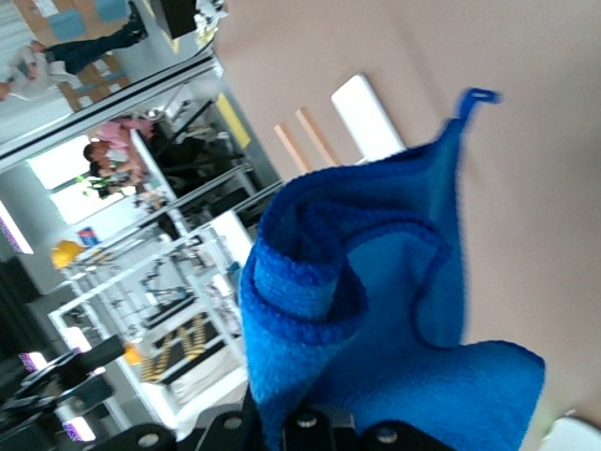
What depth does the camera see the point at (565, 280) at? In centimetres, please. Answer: 59.2 centimetres.
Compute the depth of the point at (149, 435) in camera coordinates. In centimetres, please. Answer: 11.3 centimetres.
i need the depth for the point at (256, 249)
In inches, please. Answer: 4.8 inches.
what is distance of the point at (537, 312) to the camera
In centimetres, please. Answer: 67.7 centimetres.
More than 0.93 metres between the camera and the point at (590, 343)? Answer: No.
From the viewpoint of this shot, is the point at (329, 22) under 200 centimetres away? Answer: Yes.
